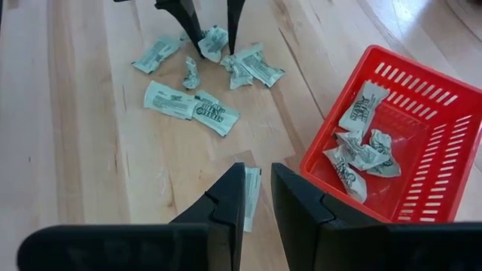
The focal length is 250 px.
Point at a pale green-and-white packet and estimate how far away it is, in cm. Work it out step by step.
Location: (164, 98)
Endpoints: (145, 93), (194, 109)
Span in pixels = √((194 - 145)² + (109 - 93)²) = 52 px
True span ≈ 6.1 cm
Distance from the camera = focal length × true span / span in pixels = 250 × 6.1 / 52 = 29.3 cm
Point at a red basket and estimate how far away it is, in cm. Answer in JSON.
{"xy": [429, 112], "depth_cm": 25.2}
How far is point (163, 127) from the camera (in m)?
0.272
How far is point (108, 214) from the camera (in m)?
0.239
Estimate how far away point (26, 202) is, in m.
0.246
